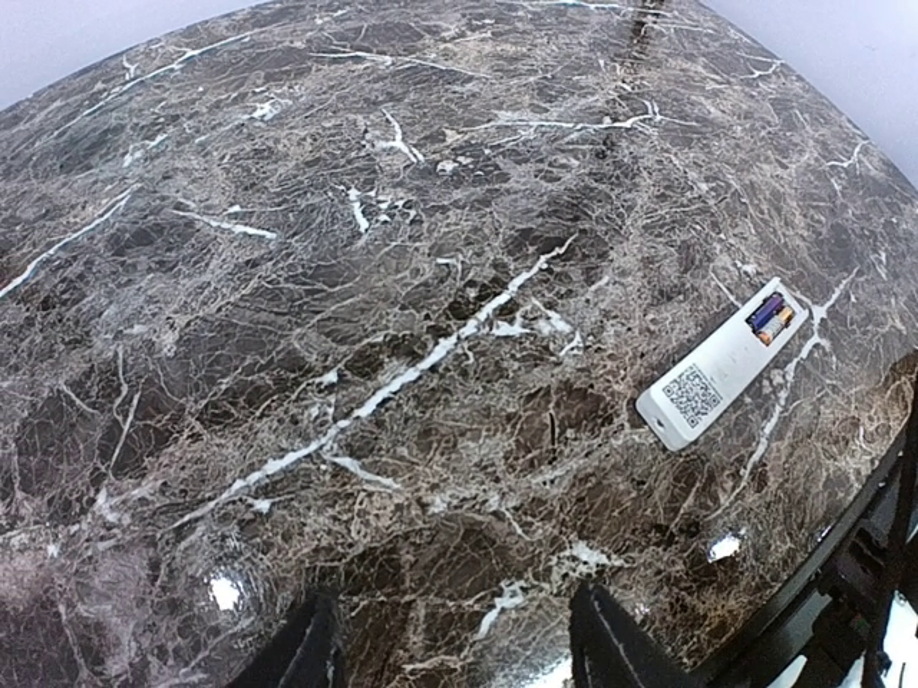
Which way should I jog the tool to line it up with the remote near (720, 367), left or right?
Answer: Right.
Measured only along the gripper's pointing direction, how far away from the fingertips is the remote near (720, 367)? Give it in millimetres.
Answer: 150mm.
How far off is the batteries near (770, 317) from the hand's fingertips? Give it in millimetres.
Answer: 268mm.
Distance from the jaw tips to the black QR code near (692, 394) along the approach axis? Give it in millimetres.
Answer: 136mm.
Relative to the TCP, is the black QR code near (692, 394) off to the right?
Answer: Yes.
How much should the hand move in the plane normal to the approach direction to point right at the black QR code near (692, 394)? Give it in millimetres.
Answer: 121mm right; 28mm down.
